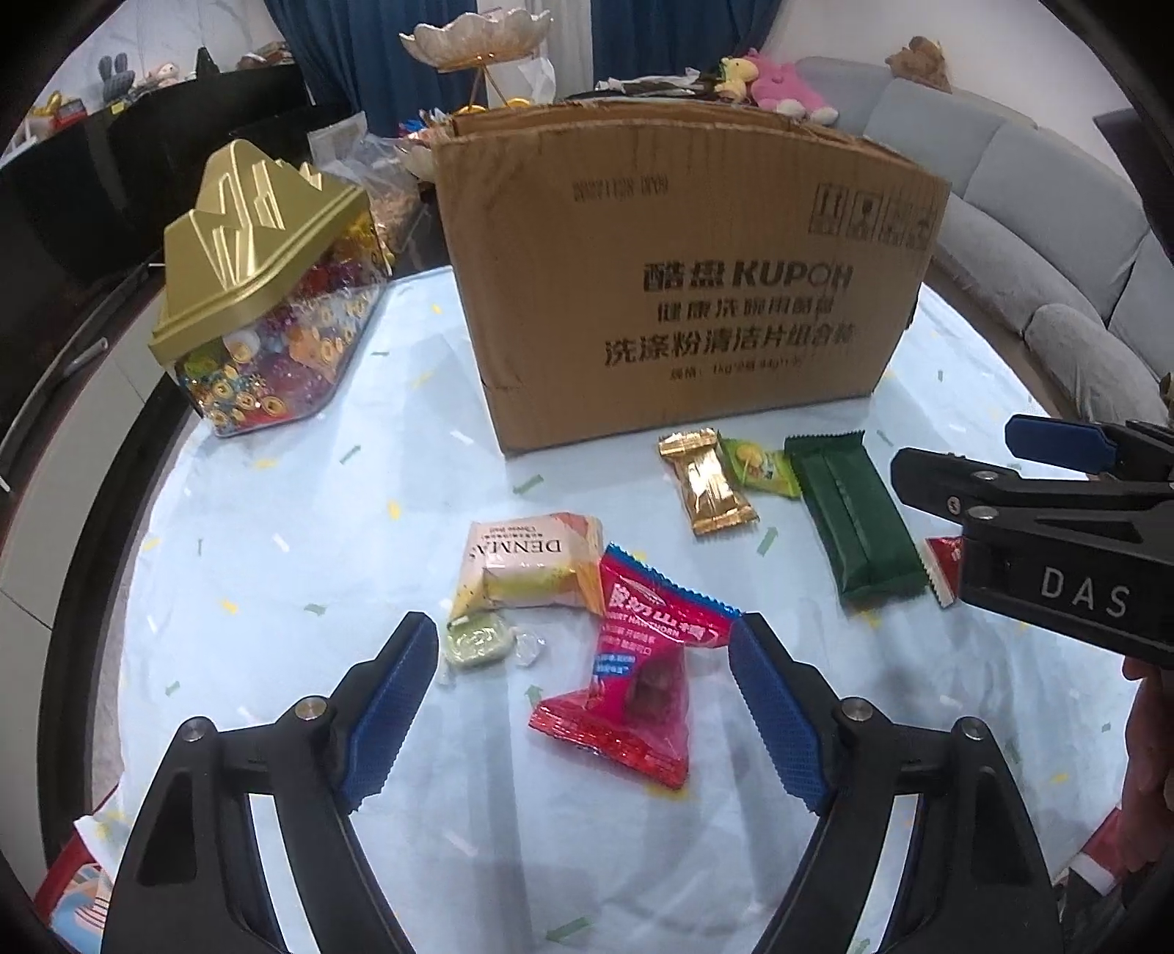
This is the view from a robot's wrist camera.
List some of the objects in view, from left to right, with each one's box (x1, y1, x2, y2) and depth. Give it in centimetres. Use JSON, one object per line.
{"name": "cardboard box", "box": [436, 101, 949, 453], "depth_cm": 14.8}
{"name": "green wrapped candy", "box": [442, 613, 514, 668], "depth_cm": 16.1}
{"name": "red snack packet", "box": [529, 545, 739, 788], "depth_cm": 13.2}
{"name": "gold wrapped candy", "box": [658, 429, 758, 536], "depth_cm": 19.4}
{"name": "green wrapped candy", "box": [723, 438, 801, 499], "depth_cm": 19.4}
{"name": "dark green snack packet", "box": [784, 432, 927, 602], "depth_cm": 17.3}
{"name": "red snack packet", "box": [918, 536, 963, 608], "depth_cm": 16.3}

